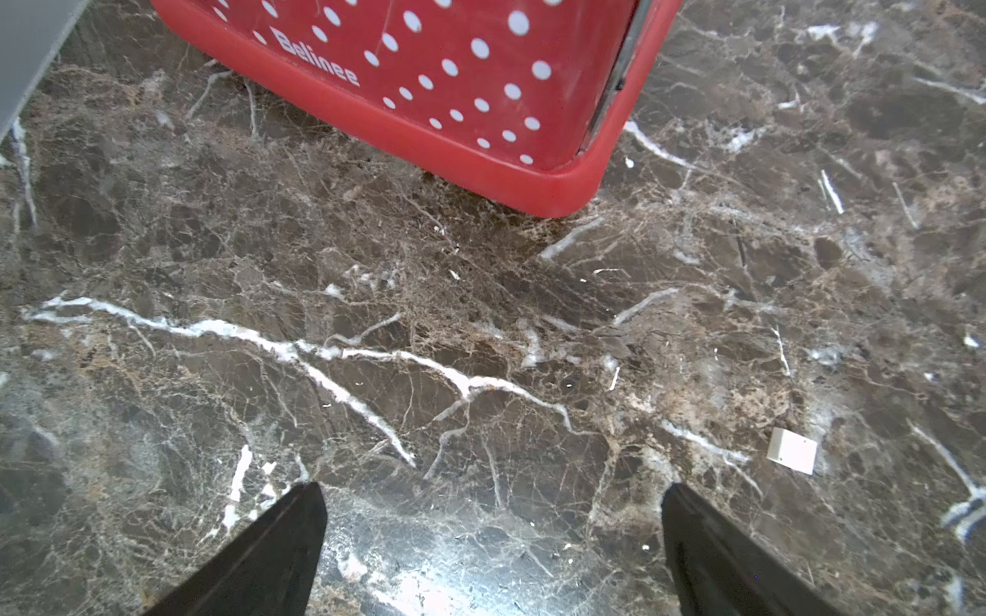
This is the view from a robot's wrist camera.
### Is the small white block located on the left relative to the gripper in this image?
No.

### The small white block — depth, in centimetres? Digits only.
17.5

